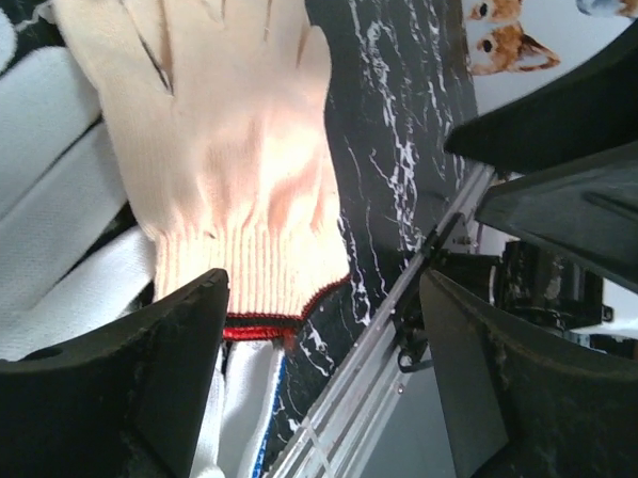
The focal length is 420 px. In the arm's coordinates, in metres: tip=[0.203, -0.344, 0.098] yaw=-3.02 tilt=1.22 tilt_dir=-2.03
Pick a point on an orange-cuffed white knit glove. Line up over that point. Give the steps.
Orange-cuffed white knit glove: at (219, 134)
Going straight down, the gripper lands at: (180, 269)
Error right in the image ≈ 0.012 m
Error up in the image ≈ 0.064 m
Image right, in the arm's axes = (cos(yaw), sin(yaw)) = (cos(-3.02), sin(-3.02)) = (-0.993, -0.121)
Image up, in the arm's axes = (-sin(yaw), cos(yaw)) = (0.121, -0.993)
Move = error right · image right + error up · image up = 0.012 · (-0.993, -0.121) + 0.064 · (0.121, -0.993) = (-0.004, -0.065) m
Goal = tip + move = (0.203, -0.344) + (-0.004, -0.065) = (0.199, -0.409) m
Length of the move = √((-0.004)² + (-0.065)²) = 0.065 m
Lined up already (within 0.02 m)? 0.065 ≥ 0.02, so no
